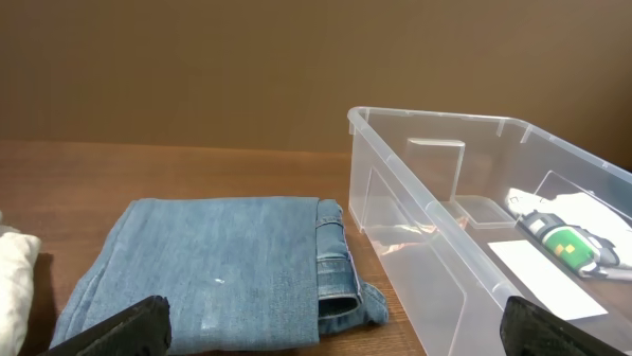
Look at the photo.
To retreat from the container @ [441, 163], should a gripper at the image's centre head right or left in the picture?
left
If you kept only the pixel columns with index above width / 2, would the part of the container @ [441, 163] still be visible?
yes
